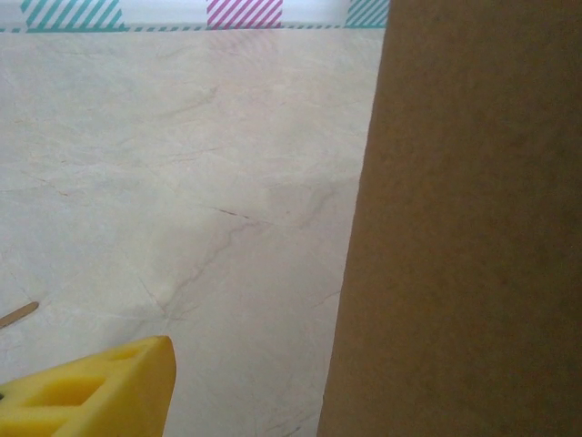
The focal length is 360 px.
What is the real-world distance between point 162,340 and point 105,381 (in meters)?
0.017

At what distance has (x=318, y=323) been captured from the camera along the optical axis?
0.540 feet

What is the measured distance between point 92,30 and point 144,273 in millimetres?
321

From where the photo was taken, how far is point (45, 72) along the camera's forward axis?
0.280 m

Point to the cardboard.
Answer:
(465, 237)

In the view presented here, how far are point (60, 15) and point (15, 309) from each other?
32.6 centimetres

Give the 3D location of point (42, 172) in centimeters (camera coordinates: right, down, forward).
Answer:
(-14.3, -2.8, 20.7)

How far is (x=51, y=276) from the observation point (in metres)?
0.164

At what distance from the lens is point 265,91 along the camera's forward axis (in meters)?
0.300

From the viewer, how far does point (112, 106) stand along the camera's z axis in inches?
10.22

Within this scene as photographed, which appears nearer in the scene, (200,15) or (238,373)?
(238,373)

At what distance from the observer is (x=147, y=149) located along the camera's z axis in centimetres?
23.2

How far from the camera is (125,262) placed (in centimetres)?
17.4

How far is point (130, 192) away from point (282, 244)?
93mm

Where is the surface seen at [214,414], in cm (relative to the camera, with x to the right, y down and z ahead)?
(-2.7, 7.4, 13.5)

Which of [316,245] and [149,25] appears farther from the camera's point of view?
[149,25]

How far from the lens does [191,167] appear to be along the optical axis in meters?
0.225

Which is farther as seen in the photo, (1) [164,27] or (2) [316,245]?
(1) [164,27]
